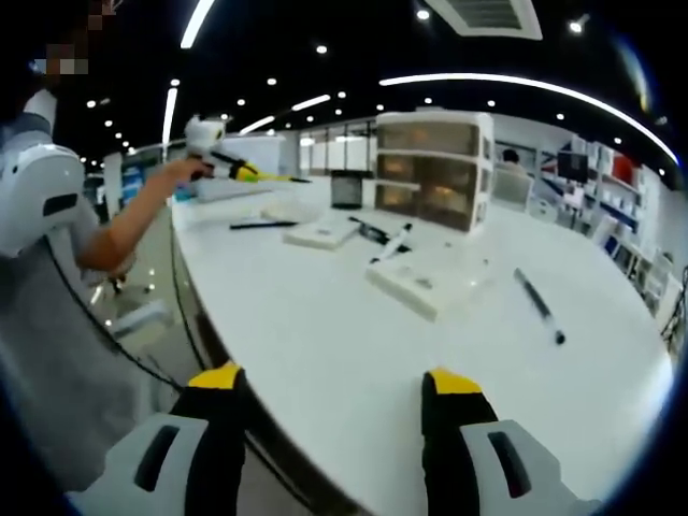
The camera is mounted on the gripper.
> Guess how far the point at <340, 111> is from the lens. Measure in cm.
About 514.3 cm.
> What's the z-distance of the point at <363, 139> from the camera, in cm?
That's 534.2 cm.
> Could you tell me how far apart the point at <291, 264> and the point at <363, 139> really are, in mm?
Straight line: 6126 mm.
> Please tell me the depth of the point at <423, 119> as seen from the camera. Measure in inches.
About 13.6 in from the camera.
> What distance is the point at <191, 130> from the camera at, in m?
Somewhere near 0.326 m.
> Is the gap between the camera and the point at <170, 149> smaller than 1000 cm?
Yes.
